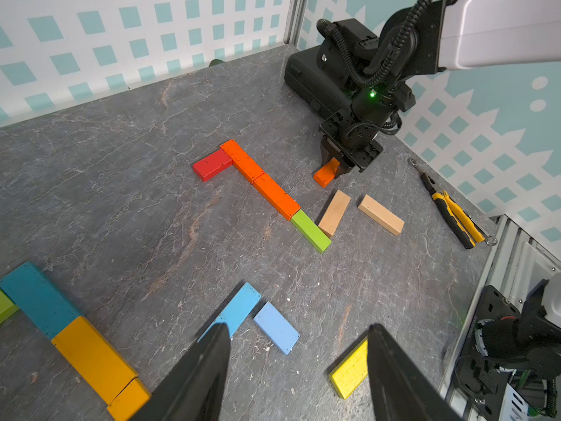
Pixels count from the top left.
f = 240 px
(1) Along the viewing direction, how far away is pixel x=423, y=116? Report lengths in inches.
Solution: 21.6 inches
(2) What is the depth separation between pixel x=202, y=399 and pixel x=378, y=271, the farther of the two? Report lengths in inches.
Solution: 12.4 inches
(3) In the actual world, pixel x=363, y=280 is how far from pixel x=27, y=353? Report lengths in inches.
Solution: 16.4 inches
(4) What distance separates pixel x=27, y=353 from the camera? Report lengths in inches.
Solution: 10.6 inches
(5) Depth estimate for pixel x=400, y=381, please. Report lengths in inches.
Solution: 2.7 inches
